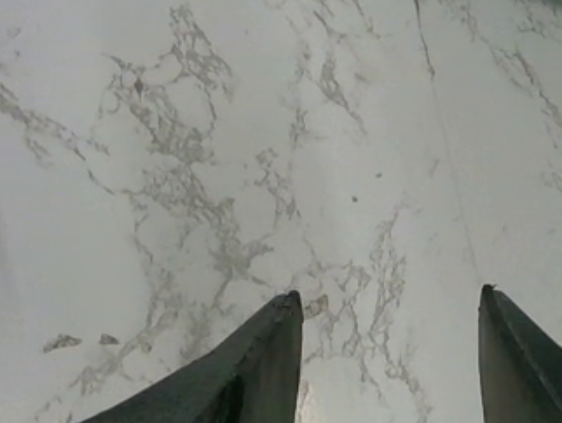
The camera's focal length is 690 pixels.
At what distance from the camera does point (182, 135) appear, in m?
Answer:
0.388
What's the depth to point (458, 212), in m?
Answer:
0.424
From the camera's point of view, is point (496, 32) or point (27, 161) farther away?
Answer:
point (496, 32)
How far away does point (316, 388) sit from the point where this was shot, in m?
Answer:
0.379
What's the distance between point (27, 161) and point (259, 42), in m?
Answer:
0.143
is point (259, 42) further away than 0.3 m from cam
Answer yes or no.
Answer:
Yes.
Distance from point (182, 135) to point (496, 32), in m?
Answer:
0.230
